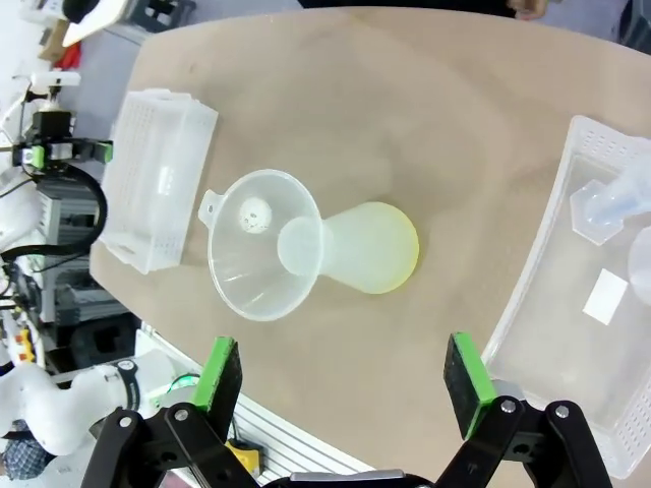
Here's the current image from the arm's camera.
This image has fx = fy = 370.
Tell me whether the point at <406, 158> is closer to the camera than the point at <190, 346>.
Yep
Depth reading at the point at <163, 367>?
Around 78.4 centimetres
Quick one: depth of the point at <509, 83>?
Around 35.0 centimetres
